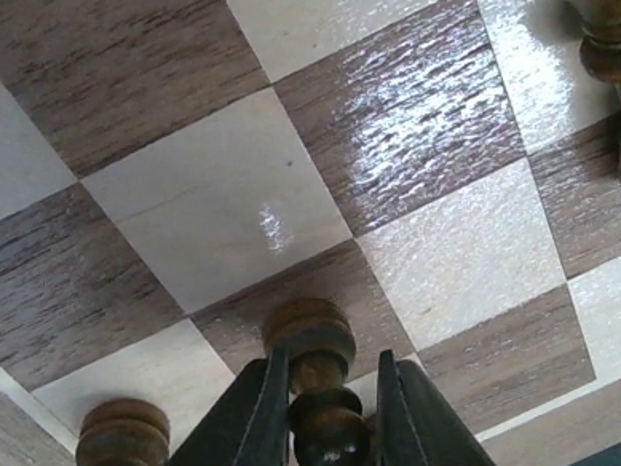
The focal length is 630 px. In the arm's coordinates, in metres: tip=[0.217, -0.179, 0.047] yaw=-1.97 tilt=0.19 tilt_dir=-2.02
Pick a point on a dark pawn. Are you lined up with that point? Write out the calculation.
Dark pawn: at (326, 402)
Where the gripper would land: (335, 390)
Gap right in the picture ≈ -0.002 m
Gap up in the picture ≈ 0.002 m
Picture right, in the arm's axes = (cos(yaw), sin(yaw)) = (cos(-1.97), sin(-1.97)) = (-0.389, -0.921)
Picture up, in the arm's axes = (-sin(yaw), cos(yaw)) = (0.921, -0.389)
Move = gap right · picture right + gap up · picture up = -0.002 · (-0.389, -0.921) + 0.002 · (0.921, -0.389) = (0.003, 0.001) m
Target = tip + move = (0.217, -0.179) + (0.003, 0.001) = (0.220, -0.178) m
Length of the move = √(0.003² + 0.001²) = 0.003 m
Lined up (within 0.02 m)? 0.003 < 0.02, so yes
